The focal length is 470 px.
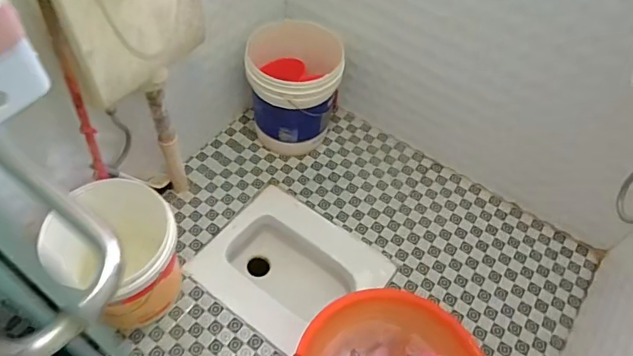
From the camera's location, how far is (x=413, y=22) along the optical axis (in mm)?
1528

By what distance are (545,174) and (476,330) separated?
56.6 cm

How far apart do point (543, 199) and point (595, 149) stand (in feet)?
0.873

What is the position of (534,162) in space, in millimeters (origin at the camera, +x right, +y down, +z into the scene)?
(715, -51, 1573)

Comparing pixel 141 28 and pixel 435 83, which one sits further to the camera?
pixel 435 83

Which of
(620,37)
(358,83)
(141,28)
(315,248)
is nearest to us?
(141,28)

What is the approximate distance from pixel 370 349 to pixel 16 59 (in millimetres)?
1087

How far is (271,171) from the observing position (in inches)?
65.94

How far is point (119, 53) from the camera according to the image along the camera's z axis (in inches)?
39.16

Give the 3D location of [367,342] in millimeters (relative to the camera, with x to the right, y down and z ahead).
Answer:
(141, 458, 1306)

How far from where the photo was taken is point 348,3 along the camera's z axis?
5.192 feet

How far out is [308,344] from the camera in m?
1.203

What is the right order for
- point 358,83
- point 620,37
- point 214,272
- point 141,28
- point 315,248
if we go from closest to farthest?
point 141,28, point 620,37, point 214,272, point 315,248, point 358,83

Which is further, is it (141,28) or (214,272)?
(214,272)

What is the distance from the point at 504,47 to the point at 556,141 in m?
0.339

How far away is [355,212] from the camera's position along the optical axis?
5.240 feet

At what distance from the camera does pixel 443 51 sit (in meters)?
1.547

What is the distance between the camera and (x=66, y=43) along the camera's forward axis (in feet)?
2.927

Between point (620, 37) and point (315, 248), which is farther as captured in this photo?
point (315, 248)

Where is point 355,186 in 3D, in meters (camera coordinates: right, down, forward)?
(0.136, 0.031, 1.671)

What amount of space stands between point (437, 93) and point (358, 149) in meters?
0.346

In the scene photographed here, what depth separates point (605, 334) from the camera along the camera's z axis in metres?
1.184

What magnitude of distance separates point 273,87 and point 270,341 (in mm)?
755
